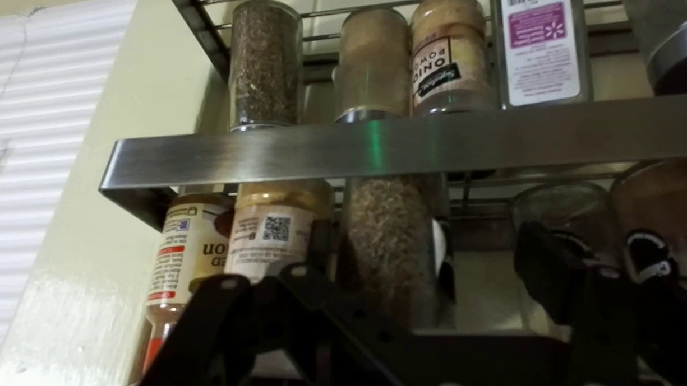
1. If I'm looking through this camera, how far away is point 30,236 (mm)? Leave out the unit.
379
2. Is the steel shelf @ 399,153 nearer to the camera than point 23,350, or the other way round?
steel shelf @ 399,153
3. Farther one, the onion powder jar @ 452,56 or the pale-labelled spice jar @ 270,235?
onion powder jar
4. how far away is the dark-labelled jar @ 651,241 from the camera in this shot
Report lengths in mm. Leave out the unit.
157
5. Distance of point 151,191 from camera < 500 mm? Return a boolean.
true
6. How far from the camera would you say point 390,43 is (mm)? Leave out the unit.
235
